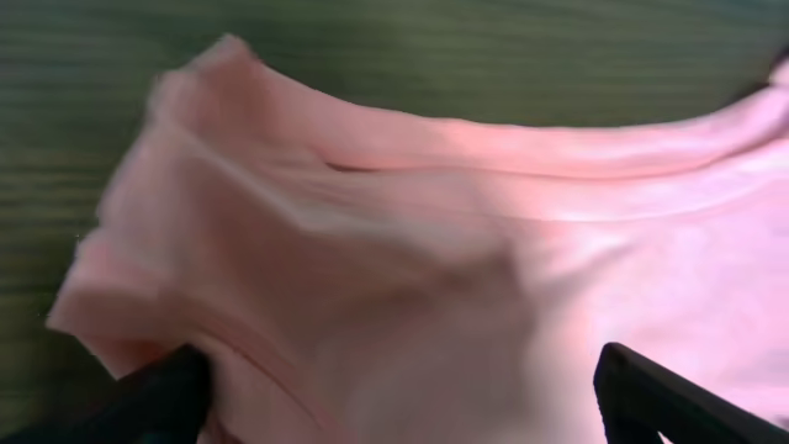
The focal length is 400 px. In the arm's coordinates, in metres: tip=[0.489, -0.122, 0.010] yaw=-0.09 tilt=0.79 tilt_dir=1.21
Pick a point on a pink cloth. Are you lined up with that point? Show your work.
Pink cloth: at (401, 263)
Going straight down, the gripper lands at: (376, 361)
Gap right in the image ≈ 0.006 m
Gap up in the image ≈ 0.027 m
Image right, in the arm's axes = (cos(yaw), sin(yaw)) = (cos(-0.09), sin(-0.09)) = (0.996, -0.090)
Image up, in the arm's axes = (-sin(yaw), cos(yaw)) = (0.090, 0.996)
Move = gap right * image right + gap up * image up = 0.006 * (0.996, -0.090) + 0.027 * (0.090, 0.996) = (0.008, 0.026) m
Goal = tip + move = (0.489, -0.122) + (0.008, 0.026) = (0.497, -0.096) m
Length of the move = sqrt(0.008^2 + 0.026^2) = 0.027 m
Lined up (within 0.02 m)? 0.027 >= 0.02, so no
